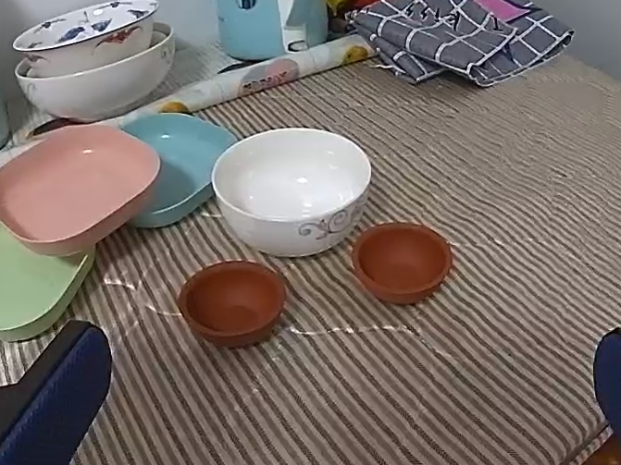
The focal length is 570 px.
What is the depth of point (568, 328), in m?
0.381
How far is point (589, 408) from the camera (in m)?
0.324
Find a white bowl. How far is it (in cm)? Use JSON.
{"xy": [292, 190], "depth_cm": 47.4}
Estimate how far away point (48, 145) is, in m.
0.464
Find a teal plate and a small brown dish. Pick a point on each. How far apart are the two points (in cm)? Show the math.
Teal plate: at (190, 145), depth ≈ 54.7 cm
Small brown dish: at (400, 262), depth ≈ 42.1 cm
Offset across the image ≈ 21.6 cm
Depth offset = 54.7 − 42.1 = 12.6 cm
Total distance = √(offset across the image² + depth offset²) = √(21.6² + 12.6²) = 25.0 cm
